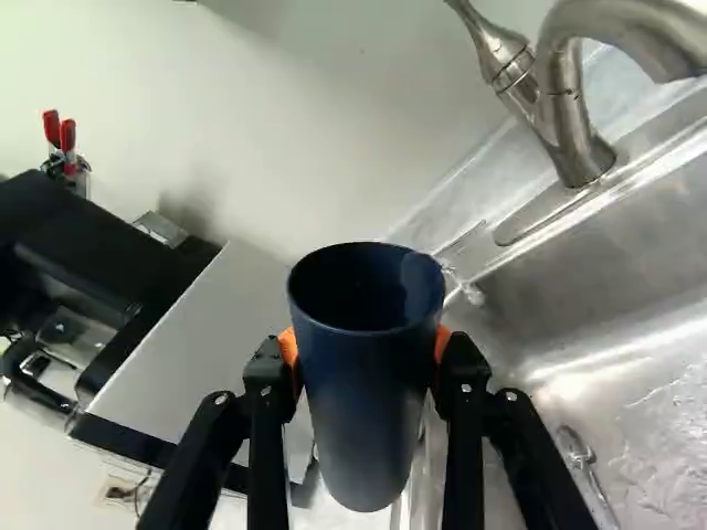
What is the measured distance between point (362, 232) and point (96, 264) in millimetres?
441

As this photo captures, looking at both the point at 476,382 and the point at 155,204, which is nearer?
the point at 476,382

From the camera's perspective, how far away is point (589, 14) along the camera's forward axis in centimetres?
12.2

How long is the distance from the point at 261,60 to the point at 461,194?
36.4 centimetres

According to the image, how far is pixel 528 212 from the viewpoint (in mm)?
361

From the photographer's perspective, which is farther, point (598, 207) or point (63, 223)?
point (63, 223)

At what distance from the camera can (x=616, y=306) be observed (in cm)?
34.9

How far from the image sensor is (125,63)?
0.41 m

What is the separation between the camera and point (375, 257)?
15.8cm

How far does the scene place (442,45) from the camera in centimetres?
33.6

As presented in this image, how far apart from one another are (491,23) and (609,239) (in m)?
0.26

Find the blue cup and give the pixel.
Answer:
(369,403)

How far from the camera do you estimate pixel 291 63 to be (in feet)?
1.24

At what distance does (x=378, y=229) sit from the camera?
544mm

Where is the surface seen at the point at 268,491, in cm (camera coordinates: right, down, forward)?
(-3.1, 7.0, 8.5)

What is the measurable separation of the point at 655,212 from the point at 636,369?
0.680 feet

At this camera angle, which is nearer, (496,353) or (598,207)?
(598,207)

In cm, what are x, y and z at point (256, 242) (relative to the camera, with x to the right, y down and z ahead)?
(-25.4, -7.8, 62.9)
